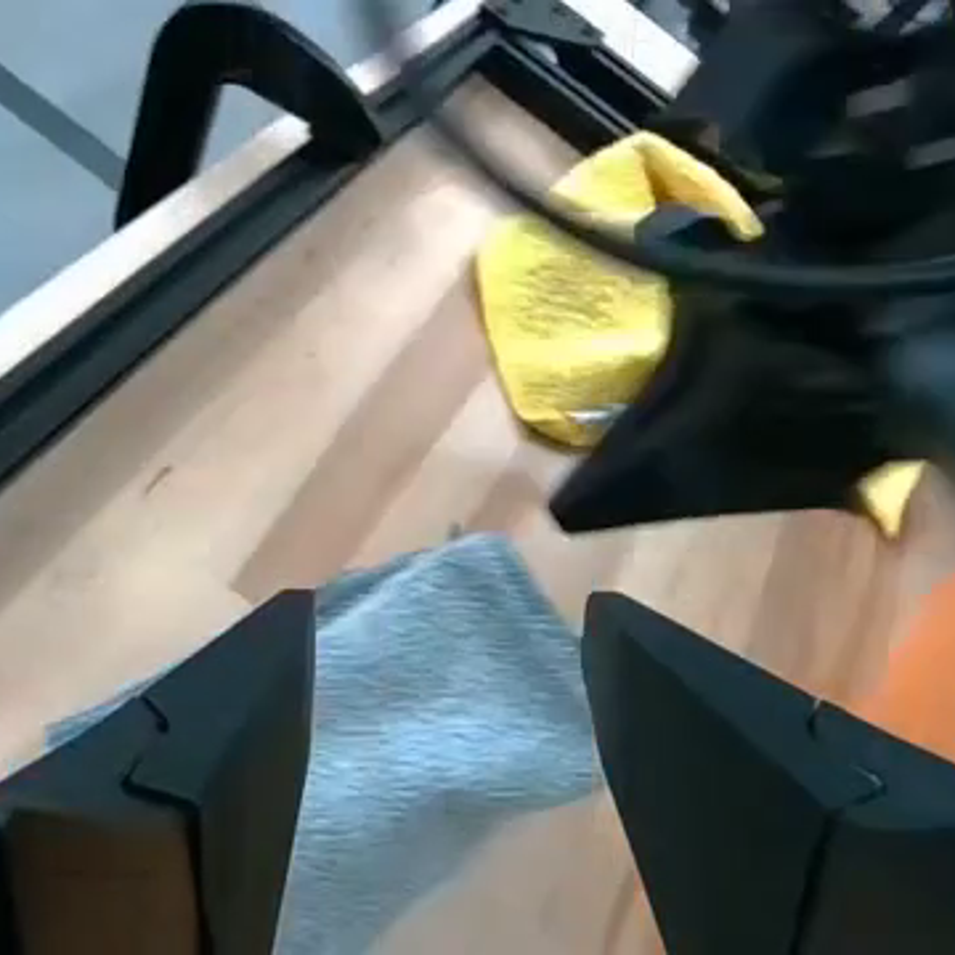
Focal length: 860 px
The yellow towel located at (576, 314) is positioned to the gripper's right.
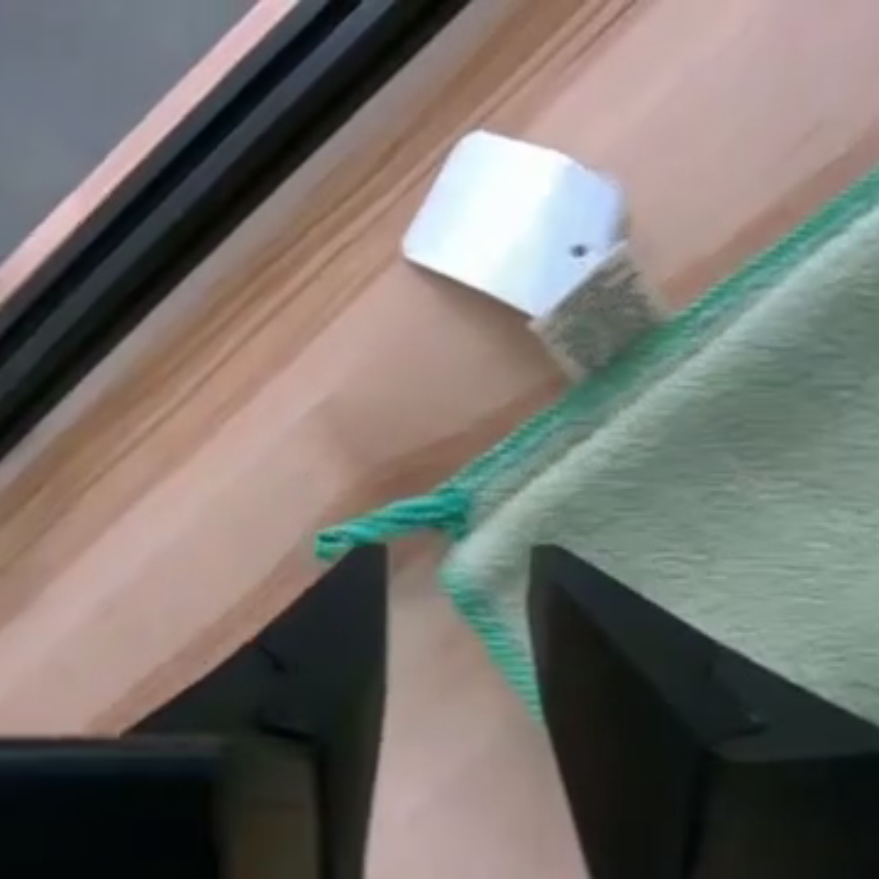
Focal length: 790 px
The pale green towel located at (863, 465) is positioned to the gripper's right.
